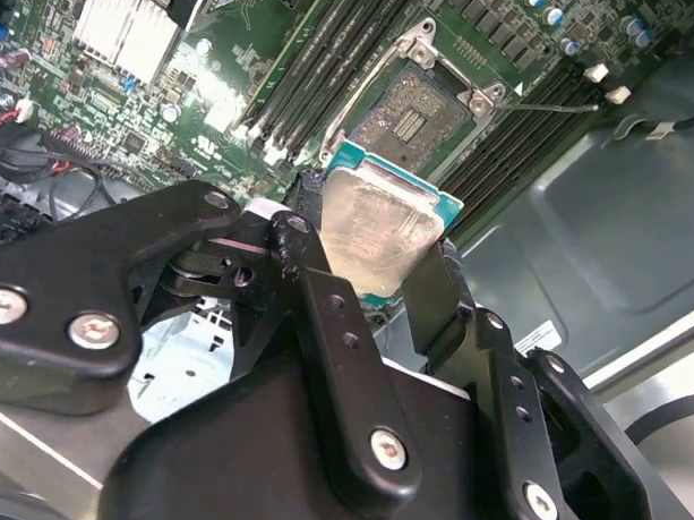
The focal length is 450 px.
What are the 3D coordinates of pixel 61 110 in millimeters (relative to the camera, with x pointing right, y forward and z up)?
(-174, 269, 91)

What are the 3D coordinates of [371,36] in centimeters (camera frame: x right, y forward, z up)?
(1.4, 24.5, 12.2)

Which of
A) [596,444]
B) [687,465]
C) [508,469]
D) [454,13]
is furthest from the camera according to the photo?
[687,465]

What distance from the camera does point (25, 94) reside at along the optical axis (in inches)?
10.36

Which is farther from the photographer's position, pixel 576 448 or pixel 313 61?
pixel 313 61

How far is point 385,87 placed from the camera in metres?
0.259

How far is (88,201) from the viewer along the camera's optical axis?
0.293 m

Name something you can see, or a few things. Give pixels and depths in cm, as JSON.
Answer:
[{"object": "thin locking lever", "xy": [559, 109], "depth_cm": 26.6}, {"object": "cpu", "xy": [371, 231], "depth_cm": 14.6}]

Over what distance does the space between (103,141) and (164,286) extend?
0.229 meters

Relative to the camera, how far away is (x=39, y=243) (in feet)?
0.223

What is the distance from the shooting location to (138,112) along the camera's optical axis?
0.886 feet

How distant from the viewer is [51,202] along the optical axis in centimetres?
29.1

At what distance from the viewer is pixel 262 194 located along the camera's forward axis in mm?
302

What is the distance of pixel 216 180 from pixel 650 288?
0.249 m

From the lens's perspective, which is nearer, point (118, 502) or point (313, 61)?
point (118, 502)

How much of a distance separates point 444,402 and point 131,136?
10.50 inches

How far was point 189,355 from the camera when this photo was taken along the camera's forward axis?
10.80 inches

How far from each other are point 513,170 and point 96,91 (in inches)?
10.29
